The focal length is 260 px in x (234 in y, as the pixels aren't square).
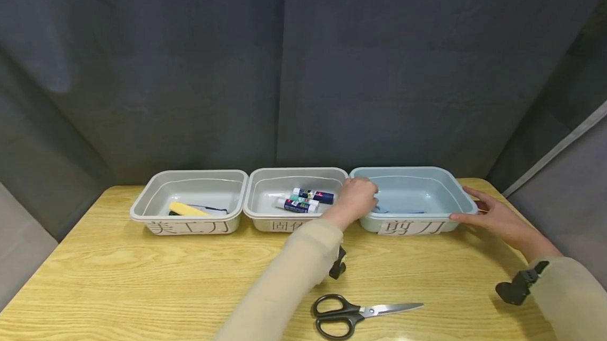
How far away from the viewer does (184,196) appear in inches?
24.37

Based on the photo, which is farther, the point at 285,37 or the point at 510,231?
the point at 510,231

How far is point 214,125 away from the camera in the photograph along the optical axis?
20.76 inches

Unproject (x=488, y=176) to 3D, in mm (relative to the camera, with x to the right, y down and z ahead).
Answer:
(463, 16, 685)

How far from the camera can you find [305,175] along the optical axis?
623 mm

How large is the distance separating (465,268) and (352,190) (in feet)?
0.84

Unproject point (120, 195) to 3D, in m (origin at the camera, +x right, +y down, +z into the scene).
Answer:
(-0.472, 0.073, 0.648)

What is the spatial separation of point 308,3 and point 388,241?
0.48 metres

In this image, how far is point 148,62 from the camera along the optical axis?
0.40 meters

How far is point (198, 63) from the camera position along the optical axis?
422 millimetres

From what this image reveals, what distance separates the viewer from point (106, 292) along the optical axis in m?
0.45

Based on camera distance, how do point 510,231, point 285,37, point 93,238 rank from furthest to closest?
point 93,238, point 510,231, point 285,37

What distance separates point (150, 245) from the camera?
20.83 inches

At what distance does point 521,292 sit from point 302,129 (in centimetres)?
44.2

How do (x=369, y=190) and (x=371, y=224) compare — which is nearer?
(x=369, y=190)

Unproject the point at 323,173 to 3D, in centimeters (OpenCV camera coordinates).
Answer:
(4.5, 0.8, 60.6)

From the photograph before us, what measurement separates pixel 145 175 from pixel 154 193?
10.8 cm

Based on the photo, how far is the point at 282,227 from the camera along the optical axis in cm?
52.4

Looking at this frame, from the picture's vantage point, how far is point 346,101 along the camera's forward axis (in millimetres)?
499

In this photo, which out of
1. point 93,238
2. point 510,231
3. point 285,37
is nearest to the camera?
point 285,37

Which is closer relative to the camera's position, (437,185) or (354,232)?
(354,232)

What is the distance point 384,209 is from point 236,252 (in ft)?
1.09

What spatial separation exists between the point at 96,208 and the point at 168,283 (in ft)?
1.06
